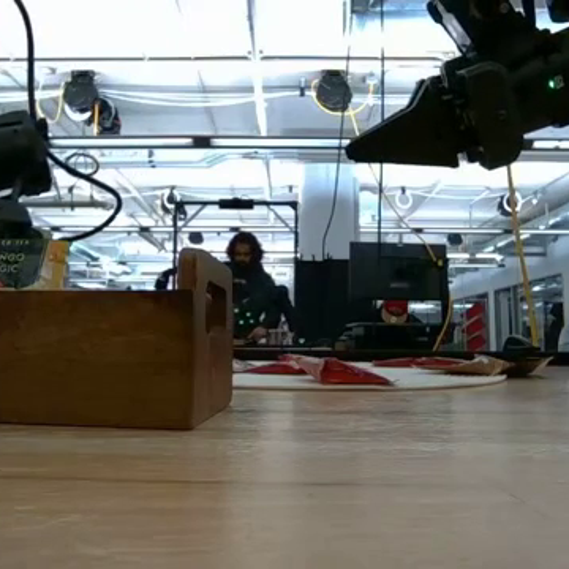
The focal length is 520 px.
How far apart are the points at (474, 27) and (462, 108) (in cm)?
8.6
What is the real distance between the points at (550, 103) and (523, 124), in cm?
1.9
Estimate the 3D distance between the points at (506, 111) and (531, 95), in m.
0.072
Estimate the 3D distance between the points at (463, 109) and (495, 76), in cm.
2.1
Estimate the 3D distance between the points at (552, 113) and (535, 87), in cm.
2.1
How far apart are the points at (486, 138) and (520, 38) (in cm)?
9.2
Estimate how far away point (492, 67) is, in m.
0.263
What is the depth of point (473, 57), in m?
0.263
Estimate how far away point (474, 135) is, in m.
0.273
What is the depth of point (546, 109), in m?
0.326
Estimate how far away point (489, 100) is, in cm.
26.7
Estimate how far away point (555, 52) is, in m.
0.314
